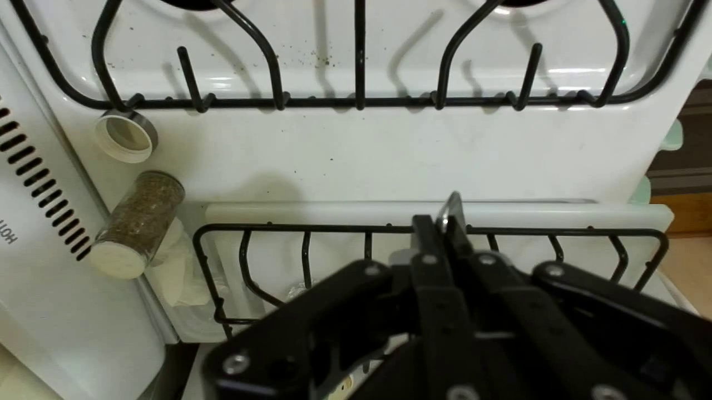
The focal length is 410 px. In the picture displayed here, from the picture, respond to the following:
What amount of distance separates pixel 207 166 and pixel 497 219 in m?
0.271

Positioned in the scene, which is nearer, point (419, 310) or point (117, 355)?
point (419, 310)

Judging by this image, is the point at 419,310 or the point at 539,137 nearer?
the point at 419,310

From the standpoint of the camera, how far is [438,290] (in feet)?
0.340

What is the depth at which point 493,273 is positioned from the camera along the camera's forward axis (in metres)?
0.120

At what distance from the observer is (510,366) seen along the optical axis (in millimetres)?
87

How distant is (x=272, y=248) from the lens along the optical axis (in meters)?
0.408

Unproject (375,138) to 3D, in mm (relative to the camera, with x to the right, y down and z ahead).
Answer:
(14, -53, 345)

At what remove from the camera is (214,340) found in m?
0.509

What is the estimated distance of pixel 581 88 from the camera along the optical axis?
0.324 meters

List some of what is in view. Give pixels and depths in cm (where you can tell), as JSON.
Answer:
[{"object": "spoon", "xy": [455, 205]}, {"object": "lid", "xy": [127, 136], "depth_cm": 33.6}]

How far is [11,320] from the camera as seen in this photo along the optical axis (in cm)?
32.2

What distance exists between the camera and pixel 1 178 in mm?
298

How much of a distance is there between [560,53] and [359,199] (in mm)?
203

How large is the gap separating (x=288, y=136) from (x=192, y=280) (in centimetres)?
19.9

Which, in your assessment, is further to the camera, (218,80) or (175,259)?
(175,259)

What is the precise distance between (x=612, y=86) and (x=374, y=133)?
17.6cm

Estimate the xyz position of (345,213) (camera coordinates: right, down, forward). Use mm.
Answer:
(-12, 12, 388)
